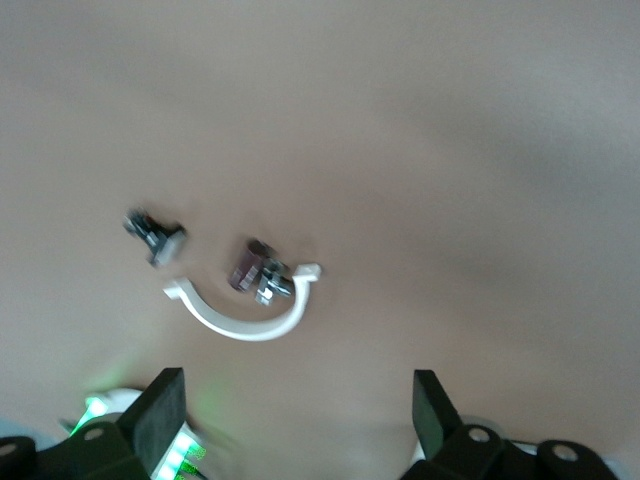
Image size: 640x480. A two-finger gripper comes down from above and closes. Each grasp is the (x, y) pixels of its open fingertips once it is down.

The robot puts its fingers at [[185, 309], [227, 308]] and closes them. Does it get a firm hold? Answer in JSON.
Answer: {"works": true}

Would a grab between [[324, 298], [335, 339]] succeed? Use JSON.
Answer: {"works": false, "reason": "misses"}

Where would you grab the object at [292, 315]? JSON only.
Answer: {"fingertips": [[238, 313], [253, 342]]}

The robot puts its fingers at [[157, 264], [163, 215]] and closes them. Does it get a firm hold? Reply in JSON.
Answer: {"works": true}

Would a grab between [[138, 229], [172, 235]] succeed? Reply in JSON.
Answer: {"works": false, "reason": "too_narrow"}

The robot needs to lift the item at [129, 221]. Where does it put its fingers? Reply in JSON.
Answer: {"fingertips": [[119, 218], [188, 247]]}

